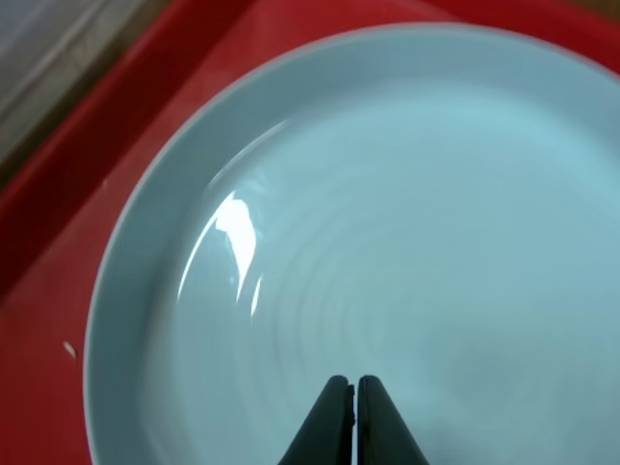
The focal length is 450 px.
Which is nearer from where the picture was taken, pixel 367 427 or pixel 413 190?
pixel 367 427

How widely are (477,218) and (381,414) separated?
3.40 inches

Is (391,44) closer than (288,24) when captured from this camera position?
Yes

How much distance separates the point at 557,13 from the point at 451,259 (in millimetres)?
91

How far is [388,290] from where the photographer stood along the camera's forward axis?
140 mm

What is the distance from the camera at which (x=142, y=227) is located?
14.0cm

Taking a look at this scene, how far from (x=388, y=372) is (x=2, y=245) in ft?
0.434

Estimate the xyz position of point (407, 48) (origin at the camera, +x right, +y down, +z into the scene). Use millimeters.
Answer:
(32, -61, 144)

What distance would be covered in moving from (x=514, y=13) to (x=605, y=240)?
0.085 meters

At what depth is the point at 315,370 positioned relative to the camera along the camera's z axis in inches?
5.38

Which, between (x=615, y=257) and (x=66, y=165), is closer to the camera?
(x=615, y=257)

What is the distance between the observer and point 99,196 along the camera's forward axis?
0.166 m

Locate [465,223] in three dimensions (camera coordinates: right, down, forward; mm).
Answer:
(50, -3, 140)

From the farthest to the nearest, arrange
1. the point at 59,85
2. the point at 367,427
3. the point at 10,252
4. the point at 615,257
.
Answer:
the point at 59,85 > the point at 10,252 > the point at 615,257 > the point at 367,427

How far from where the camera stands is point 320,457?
2.38 inches

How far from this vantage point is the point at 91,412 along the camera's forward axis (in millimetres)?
121

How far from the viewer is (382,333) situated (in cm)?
13.6

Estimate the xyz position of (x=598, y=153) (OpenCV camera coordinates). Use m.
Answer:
(0.089, -0.025, 0.129)

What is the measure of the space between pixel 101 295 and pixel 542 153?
139 mm

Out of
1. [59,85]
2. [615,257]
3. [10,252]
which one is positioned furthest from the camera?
[59,85]

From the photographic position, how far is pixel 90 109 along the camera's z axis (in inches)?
6.32

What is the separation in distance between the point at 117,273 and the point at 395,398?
0.089 meters

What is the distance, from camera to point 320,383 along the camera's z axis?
0.135 m
